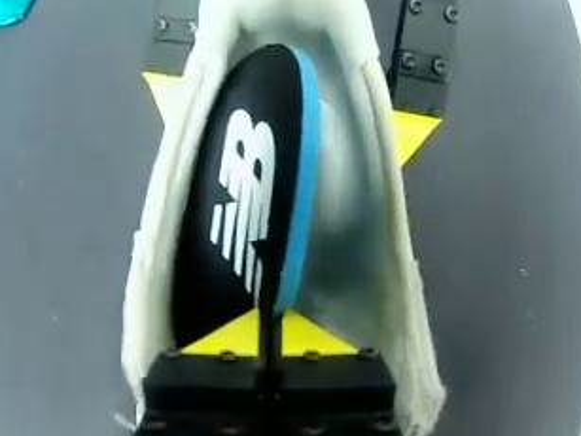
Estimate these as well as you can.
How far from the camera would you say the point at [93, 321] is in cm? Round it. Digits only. 18
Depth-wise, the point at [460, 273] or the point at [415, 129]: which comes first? point at [415, 129]
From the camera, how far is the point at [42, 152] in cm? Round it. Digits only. 20
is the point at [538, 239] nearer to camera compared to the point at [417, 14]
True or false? false
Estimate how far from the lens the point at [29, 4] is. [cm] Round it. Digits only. 21
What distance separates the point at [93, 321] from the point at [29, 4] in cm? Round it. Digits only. 23
